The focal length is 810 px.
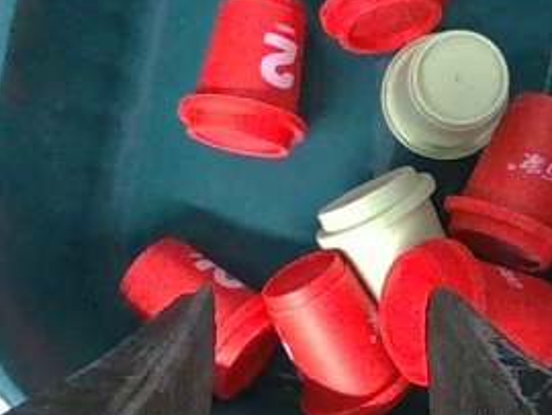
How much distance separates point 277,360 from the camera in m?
0.247

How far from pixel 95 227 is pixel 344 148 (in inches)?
3.20

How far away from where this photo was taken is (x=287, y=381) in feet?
0.807

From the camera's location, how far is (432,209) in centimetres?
22.3

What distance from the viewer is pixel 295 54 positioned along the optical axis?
22.9 centimetres

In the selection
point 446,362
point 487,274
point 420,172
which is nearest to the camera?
point 446,362

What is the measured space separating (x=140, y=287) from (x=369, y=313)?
6.7 cm

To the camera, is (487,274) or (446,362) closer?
(446,362)

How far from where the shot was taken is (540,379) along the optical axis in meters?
0.097

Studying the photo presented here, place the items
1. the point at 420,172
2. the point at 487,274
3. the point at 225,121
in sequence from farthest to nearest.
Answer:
the point at 420,172
the point at 225,121
the point at 487,274

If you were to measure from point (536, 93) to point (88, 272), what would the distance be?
0.146m

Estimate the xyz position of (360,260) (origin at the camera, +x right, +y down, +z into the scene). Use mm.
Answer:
(23, 14, 218)

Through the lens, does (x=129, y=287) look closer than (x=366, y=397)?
No

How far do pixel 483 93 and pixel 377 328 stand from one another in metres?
0.067

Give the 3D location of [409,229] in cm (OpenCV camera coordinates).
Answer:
(3.6, 0.6, 21.6)

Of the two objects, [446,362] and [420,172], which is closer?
[446,362]

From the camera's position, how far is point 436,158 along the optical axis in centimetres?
24.0

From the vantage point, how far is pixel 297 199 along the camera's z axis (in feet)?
0.822

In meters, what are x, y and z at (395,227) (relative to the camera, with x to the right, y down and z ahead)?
(0.032, 0.006, 0.215)

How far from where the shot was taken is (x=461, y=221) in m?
0.213

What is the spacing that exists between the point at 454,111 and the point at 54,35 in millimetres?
108

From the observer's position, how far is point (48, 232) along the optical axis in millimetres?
233

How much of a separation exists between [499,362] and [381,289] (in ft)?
0.374
